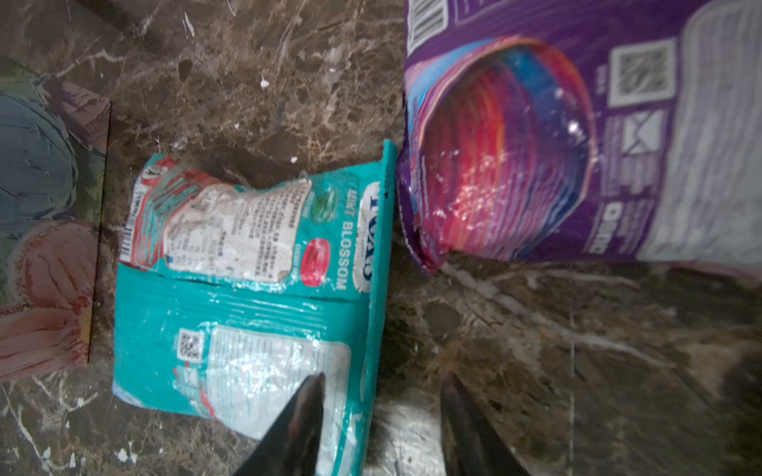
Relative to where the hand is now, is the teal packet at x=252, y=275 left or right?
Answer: left
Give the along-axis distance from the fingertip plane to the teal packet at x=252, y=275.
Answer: about 0.027 m
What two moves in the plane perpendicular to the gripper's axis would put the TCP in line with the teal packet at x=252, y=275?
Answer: 0.052 m left / 0.026 m up
